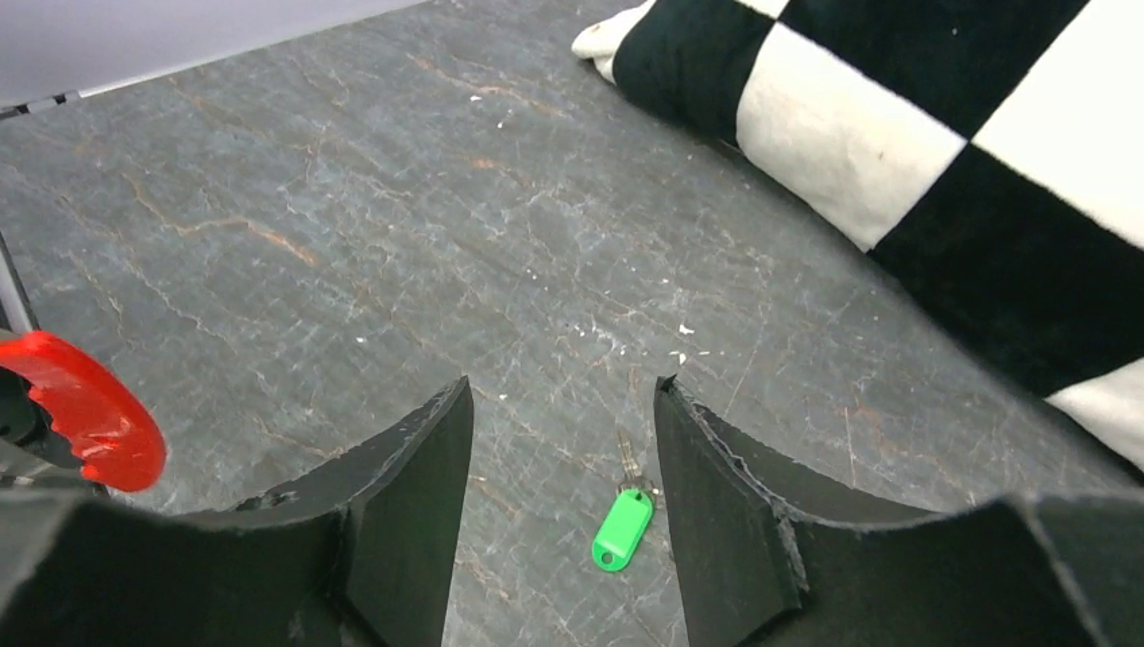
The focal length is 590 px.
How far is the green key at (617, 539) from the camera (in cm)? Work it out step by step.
True size: about 4.9 cm
Endpoints: (602, 568), (642, 492)
Size in the image = sqrt((642 - 602)^2 + (568 - 492)^2) = 86 px
Distance from the camera = focal length * true size / size in the image = 590 * 4.9 / 86 = 33.6 cm
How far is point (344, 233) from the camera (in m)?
0.447
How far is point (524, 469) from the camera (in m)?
0.353
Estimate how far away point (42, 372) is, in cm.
14.5
